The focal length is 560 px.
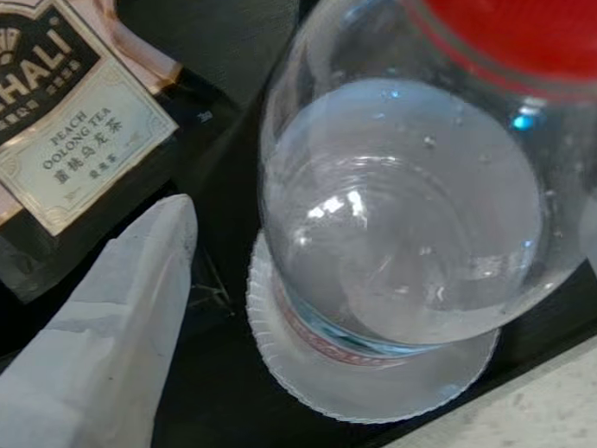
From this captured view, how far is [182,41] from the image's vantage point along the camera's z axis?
28.0 centimetres

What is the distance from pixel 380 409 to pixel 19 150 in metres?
0.156

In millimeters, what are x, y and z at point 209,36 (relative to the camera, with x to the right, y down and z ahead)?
(-42, -91, 282)

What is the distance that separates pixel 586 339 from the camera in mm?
234

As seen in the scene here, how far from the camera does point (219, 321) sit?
0.228 m

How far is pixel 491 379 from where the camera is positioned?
0.757 feet

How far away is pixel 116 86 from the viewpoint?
0.190m

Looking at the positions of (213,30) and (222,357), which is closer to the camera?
(222,357)

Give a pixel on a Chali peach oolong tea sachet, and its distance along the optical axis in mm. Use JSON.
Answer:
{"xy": [3, 113], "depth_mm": 189}

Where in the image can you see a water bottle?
(409,208)

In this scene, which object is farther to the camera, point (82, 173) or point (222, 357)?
point (222, 357)

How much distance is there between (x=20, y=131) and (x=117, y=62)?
0.125 ft

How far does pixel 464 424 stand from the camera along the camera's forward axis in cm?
22.9

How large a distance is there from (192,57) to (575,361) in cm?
22.6

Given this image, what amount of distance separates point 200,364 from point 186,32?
15.9cm

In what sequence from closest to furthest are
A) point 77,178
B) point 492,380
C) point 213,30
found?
point 77,178 → point 492,380 → point 213,30

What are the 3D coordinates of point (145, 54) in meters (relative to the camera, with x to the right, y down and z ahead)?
(-0.050, -0.056, 0.194)

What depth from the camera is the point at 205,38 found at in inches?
11.08

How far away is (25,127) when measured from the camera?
18.9 cm
